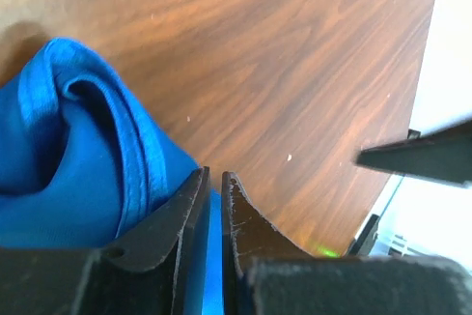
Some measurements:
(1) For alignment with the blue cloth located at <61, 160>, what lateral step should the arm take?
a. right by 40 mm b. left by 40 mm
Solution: b.
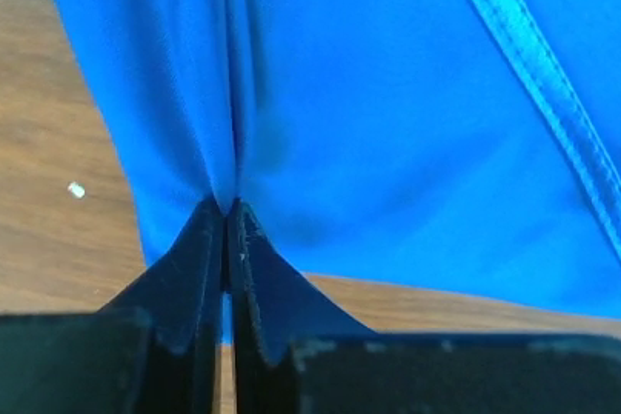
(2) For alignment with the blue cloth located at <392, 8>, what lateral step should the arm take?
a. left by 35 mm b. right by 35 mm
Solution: b.
